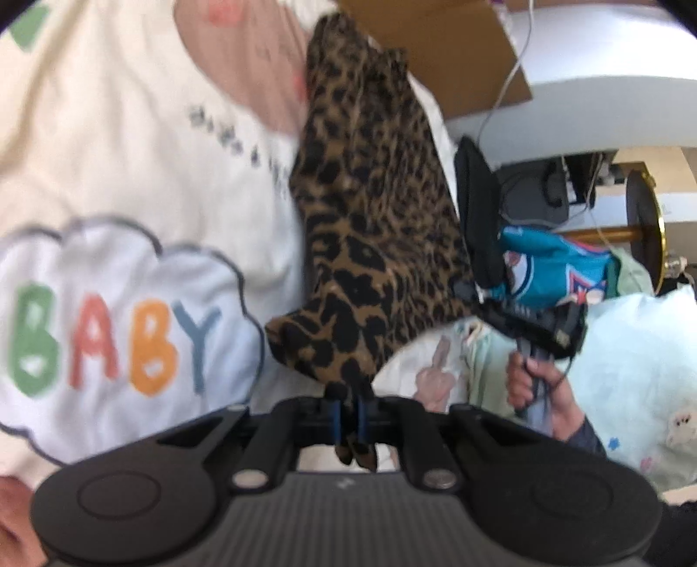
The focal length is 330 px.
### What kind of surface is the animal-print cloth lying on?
A cream fabric with colourful prints

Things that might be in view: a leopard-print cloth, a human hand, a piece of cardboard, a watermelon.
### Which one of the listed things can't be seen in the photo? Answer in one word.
Watermelon

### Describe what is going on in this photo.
A gripper at the bottom of the view is holding one end of a leopard-print cloth that lies across a cream printed fabric. On the right, a person's hand holds the handle of another dark device. Cardboard, cables and colourful fabrics can be seen in the background.

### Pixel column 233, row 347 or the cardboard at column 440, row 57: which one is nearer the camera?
Pixel column 233, row 347

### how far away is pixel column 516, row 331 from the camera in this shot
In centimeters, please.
About 39 centimeters

